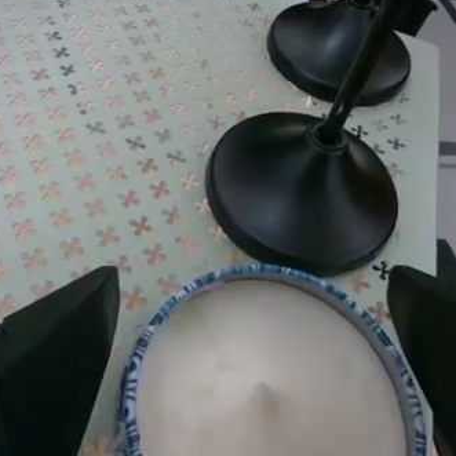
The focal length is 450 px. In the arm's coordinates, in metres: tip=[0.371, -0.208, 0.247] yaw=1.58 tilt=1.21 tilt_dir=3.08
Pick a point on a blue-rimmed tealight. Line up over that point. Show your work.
Blue-rimmed tealight: at (265, 375)
Going straight down, the gripper lands at: (255, 294)
Offset right in the picture ≈ 0.004 m
Offset up in the picture ≈ -0.017 m
Picture right, in the arm's axes = (cos(yaw), sin(yaw)) = (cos(1.58), sin(1.58)) = (-0.009, 1.000)
Picture up, in the arm's axes = (-sin(yaw), cos(yaw)) = (-1.000, -0.009)
Move = offset right × picture right + offset up × picture up = 0.004 × (-0.009, 1.000) + (-0.017) × (-1.000, -0.009) = (0.017, 0.004) m
Target = tip + move = (0.371, -0.208) + (0.017, 0.004) = (0.388, -0.204) m
Length of the move = √(0.017² + 0.004²) = 0.017 m
Lined up already (within 0.02 m)? 0.017 < 0.02, so yes
